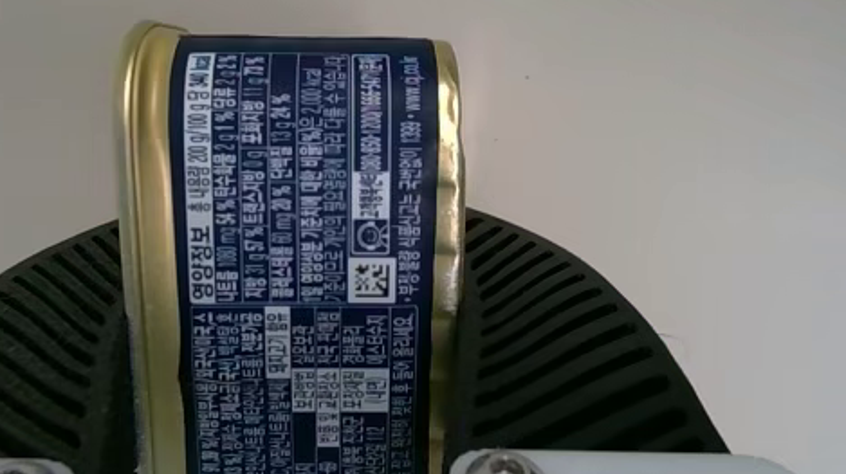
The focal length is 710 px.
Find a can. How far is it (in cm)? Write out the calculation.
Pixel: (291, 166)
Endpoints: (127, 306), (461, 293)
Span in the image = √((461 − 127)² + (306 − 293)²) = 334 px
Physical span ≈ 4.7 cm
Depth = focal length × physical span ÷ span in the image = 710 × 4.7 ÷ 334 = 10.0 cm
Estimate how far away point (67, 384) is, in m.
0.088
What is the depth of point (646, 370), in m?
0.089
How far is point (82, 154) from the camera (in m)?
0.200
